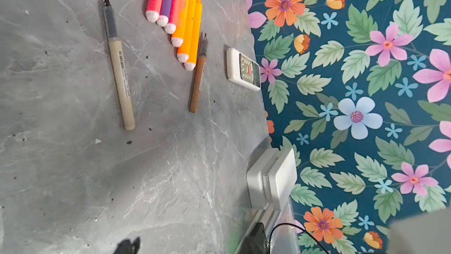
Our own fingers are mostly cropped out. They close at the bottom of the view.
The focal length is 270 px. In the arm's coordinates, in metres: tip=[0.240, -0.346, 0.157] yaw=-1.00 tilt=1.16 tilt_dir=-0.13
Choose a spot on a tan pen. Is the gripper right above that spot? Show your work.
Tan pen: at (114, 43)
Spot straight below the gripper: (3, 225)
Error right in the image ≈ 0.067 m
Error up in the image ≈ 0.147 m
Image right, in the arm's axes = (cos(yaw), sin(yaw)) = (cos(-1.00), sin(-1.00)) = (0.540, -0.841)
Image up, in the arm's axes = (-sin(yaw), cos(yaw)) = (0.841, 0.540)
Move = error right × image right + error up × image up = 0.067 × (0.540, -0.841) + 0.147 × (0.841, 0.540) = (0.160, 0.023) m
New position = tip + move = (0.240, -0.346) + (0.160, 0.023) = (0.400, -0.323) m
Distance to move = √(0.160² + 0.023²) = 0.162 m
Lined up (within 0.02 m)? 0.162 ≥ 0.02, so no
